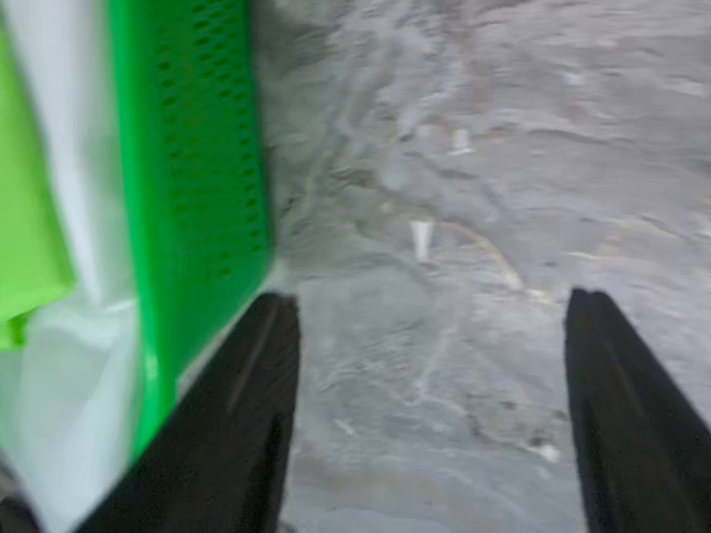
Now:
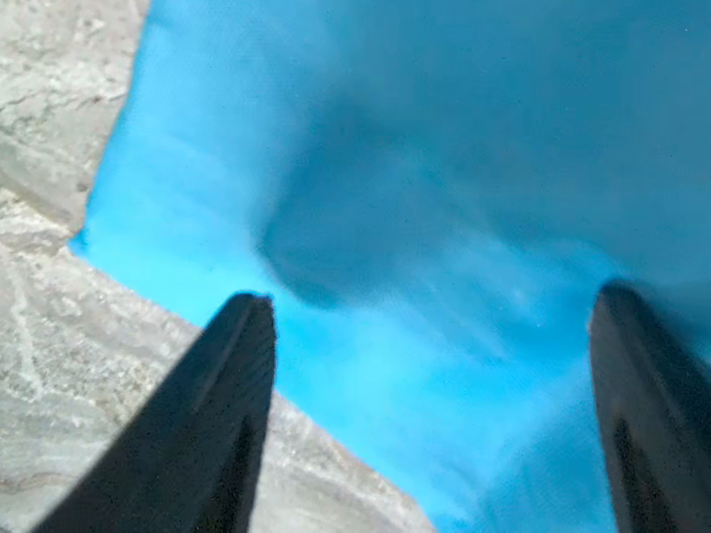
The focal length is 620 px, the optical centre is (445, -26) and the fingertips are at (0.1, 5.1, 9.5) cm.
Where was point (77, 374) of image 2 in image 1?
[465, 389]
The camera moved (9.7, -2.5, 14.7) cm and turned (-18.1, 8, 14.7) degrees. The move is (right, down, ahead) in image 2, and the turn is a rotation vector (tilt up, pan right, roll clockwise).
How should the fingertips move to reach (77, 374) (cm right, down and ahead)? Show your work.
Same point in image 1: (465, 389)
Lens distortion: small
Without the rotation = (465, 389) rotated by (18.1, -8, -14.7) degrees = (449, 143)
Shift in x = 449 − 77 = 372 px
Pixels from centre = 449 − 445 = 4 px
Depth = (focal length × move right − pixels from centre × move ahead) / shift = (620 × 9.7 − 4 × 14.7) / 372 = (6014 − 58.8) / 372 = 5955.2 / 372 = 16.0 cm
Right of the camera ≈ -9.5 cm
Down from the camera ≈ 9.7 cm
From the fingertips = (right, down, depth) − fingertips = (-9.5, 9.7, 16.0) − (0.1, 5.1, 9.5) = (-9.6, 4.6, 6.5) cm
Is that point where the fingertips would close? no
